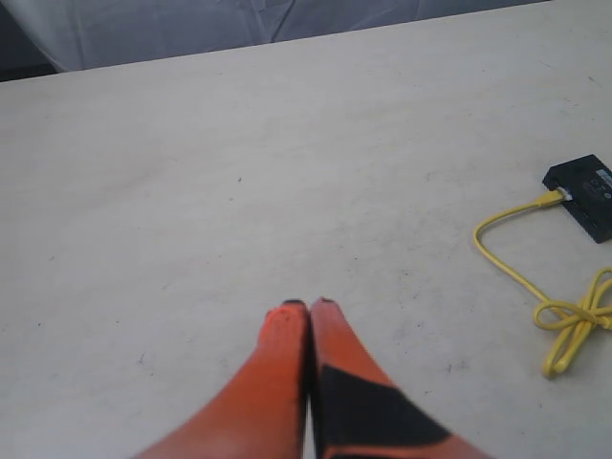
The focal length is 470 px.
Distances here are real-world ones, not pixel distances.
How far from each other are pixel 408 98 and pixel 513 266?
0.243 meters

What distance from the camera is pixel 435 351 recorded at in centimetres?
38.1

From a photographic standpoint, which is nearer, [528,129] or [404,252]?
[404,252]

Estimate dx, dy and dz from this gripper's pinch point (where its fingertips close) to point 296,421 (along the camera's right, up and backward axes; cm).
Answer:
(-0.3, 0.1, 5.0)

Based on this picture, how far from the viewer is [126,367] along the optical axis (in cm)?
37.4

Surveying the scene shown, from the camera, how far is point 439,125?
54.2cm

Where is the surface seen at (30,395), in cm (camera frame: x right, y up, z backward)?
(-20.8, -14.3, -36.2)

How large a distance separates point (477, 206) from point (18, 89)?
0.553 metres

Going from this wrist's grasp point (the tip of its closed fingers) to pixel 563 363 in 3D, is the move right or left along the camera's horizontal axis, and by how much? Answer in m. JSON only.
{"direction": "right", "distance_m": 0.188}

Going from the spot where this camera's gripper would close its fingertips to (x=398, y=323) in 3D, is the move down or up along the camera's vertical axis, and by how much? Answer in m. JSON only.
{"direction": "down", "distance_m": 0.065}

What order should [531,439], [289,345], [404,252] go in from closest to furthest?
1. [289,345]
2. [531,439]
3. [404,252]

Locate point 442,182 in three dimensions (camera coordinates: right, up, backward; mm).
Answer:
(144, 27, -490)

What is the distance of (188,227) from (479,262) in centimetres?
27.5

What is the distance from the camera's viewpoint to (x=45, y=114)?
55.4 centimetres

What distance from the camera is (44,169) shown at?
1.644 ft

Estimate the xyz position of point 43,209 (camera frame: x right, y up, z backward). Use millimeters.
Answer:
(-257, -2, -469)

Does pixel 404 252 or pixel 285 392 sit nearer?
pixel 285 392

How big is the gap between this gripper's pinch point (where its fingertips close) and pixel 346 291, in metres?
0.299

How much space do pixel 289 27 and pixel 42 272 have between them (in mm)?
504

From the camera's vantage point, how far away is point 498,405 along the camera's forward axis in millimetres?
356

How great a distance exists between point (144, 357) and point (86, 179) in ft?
0.697

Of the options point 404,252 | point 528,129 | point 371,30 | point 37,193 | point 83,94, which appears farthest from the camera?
point 371,30

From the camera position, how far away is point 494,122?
545mm

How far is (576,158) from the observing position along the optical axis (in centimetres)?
51.1

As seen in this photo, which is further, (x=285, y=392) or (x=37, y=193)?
(x=37, y=193)

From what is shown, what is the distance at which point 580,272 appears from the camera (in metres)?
0.426

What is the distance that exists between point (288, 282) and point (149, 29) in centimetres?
46.3
